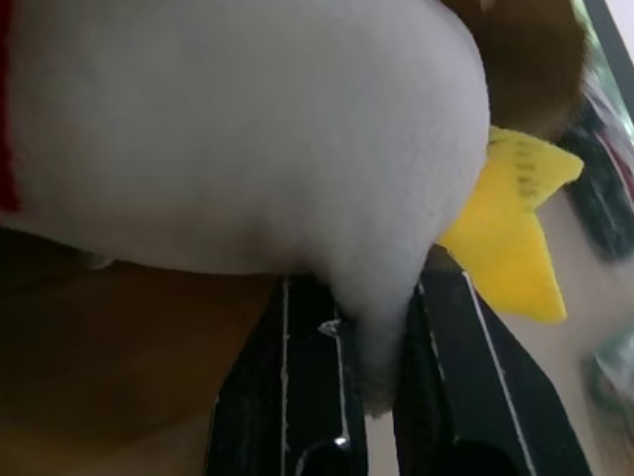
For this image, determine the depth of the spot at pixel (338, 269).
7.3cm

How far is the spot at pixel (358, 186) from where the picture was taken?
7.1cm

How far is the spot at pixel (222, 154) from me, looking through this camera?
7.2cm

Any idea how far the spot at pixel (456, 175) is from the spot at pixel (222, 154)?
2.8cm

